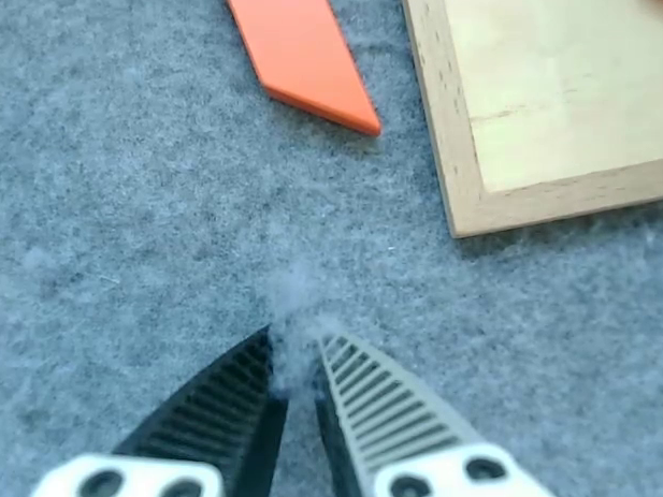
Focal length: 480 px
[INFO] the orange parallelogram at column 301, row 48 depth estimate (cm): 12.8
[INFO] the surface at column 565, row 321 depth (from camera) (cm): 12.4
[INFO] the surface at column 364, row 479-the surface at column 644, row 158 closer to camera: surface at column 364, row 479
